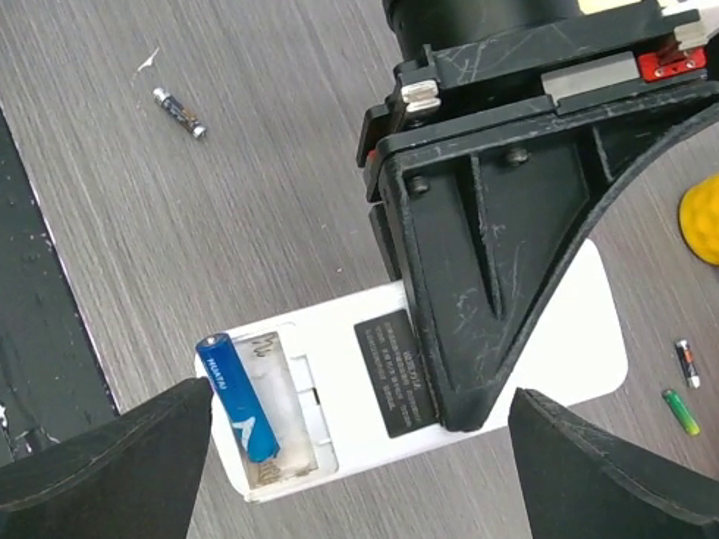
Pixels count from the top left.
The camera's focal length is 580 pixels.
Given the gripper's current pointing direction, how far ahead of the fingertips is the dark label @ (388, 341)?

28mm.

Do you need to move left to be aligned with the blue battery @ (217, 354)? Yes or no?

Yes.

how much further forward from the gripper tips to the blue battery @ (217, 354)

17mm.

